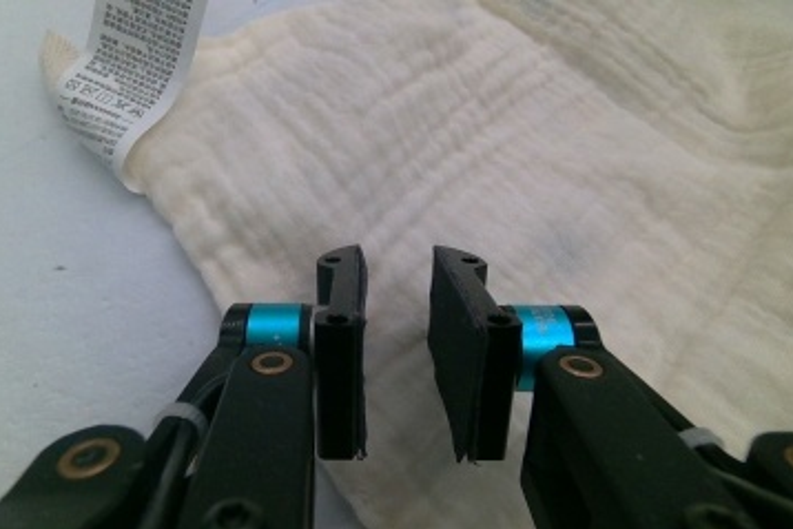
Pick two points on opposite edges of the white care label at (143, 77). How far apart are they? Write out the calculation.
Physical span ≈ 3.2 cm
Endpoints: (86, 44), (175, 95)
Span in the image = √((175 - 86)² + (95 - 44)²) = 103 px
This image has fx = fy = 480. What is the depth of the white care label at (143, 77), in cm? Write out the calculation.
Depth = focal length · physical span / span in the image = 480 · 3.2 / 103 = 14.9 cm
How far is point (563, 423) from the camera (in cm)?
6.0
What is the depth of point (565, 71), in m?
0.16
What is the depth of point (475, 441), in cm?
7.3
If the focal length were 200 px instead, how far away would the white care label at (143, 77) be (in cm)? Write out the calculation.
Depth = focal length · physical span / span in the image = 200 · 3.2 / 103 = 6.2 cm
